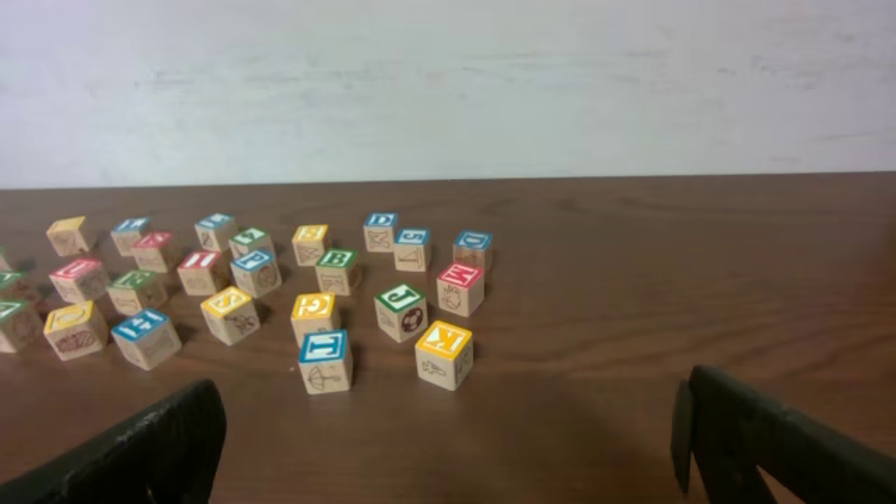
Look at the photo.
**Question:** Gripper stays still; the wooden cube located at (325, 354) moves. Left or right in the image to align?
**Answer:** right

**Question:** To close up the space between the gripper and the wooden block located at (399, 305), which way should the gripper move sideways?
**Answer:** left

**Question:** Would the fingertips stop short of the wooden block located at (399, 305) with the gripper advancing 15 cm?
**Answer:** yes

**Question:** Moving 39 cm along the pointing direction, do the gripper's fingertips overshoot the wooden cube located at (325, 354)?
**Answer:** yes

